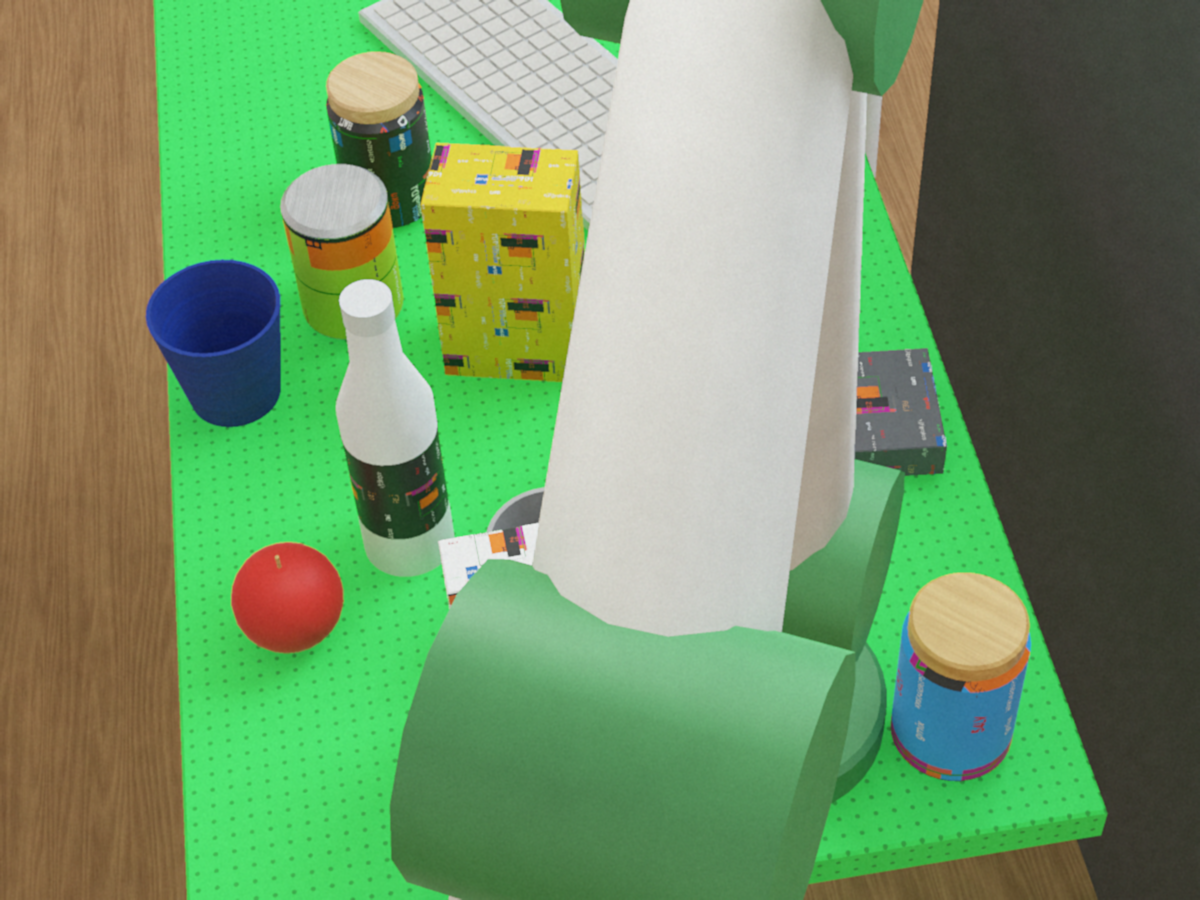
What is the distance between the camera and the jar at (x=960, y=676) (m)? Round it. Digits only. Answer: 1.2
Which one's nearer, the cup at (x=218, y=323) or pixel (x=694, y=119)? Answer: pixel (x=694, y=119)
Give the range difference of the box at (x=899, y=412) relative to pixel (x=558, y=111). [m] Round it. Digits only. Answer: -0.2
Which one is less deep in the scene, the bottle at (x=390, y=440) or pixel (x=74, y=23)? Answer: bottle at (x=390, y=440)
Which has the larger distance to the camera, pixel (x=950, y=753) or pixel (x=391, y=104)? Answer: pixel (x=391, y=104)
